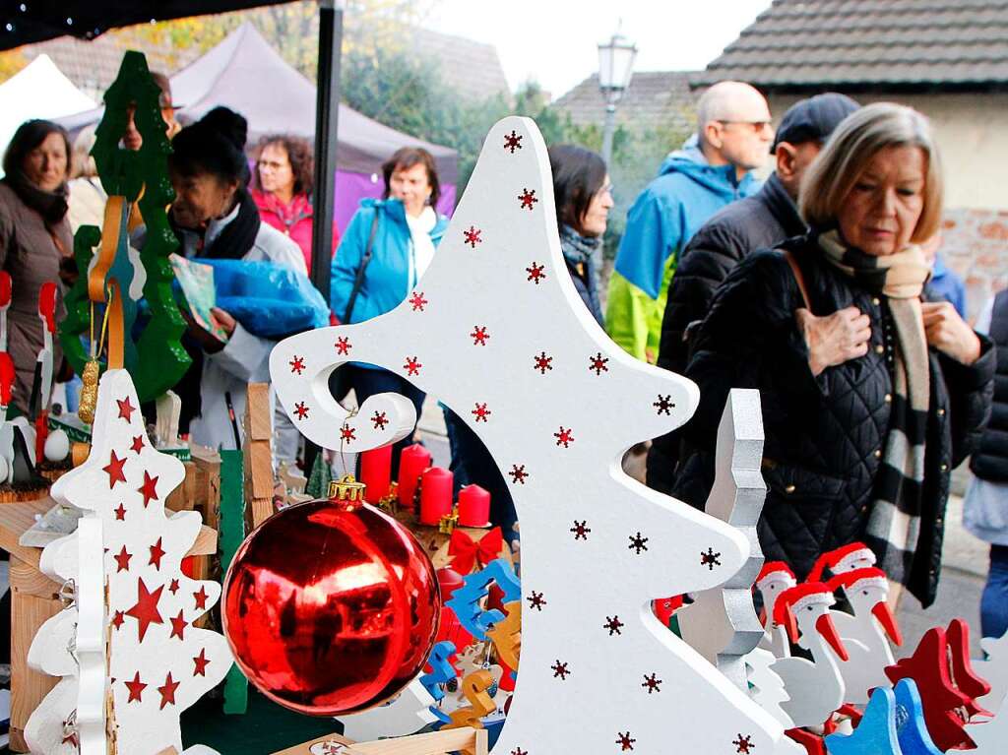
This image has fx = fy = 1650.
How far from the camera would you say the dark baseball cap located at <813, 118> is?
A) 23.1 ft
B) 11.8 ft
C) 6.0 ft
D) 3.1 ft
B
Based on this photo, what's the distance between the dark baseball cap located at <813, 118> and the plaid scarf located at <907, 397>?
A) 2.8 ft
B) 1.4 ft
A
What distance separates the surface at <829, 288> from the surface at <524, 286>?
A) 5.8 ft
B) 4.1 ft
B
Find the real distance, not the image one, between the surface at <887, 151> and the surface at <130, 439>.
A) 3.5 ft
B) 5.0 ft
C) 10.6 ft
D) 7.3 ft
B
